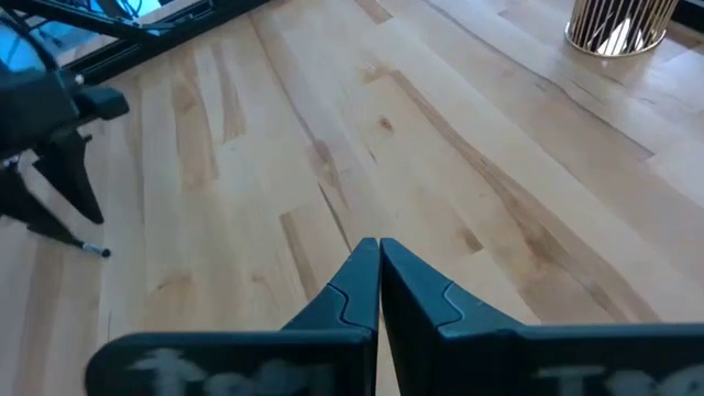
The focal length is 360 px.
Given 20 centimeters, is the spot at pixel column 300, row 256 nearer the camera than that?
Nope.
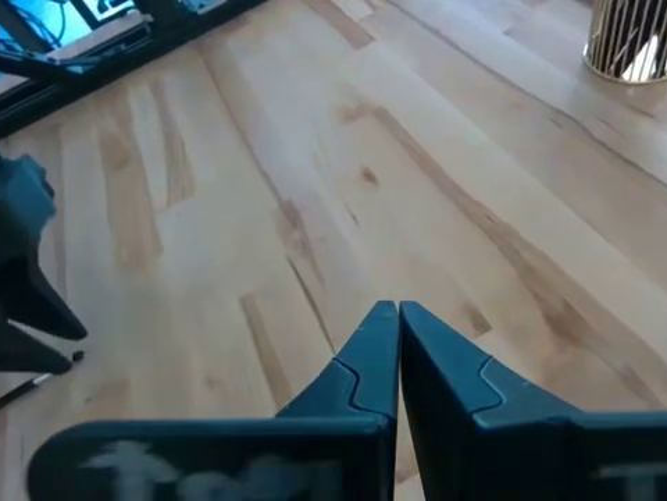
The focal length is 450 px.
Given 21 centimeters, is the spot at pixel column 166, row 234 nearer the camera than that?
Nope.
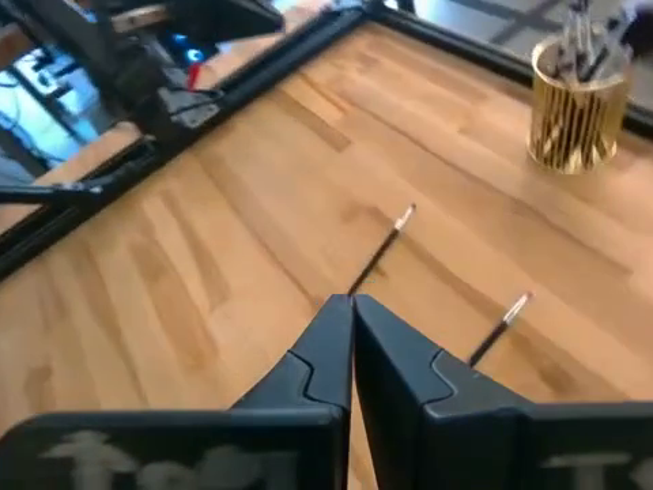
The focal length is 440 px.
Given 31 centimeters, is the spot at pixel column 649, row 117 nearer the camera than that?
Nope.
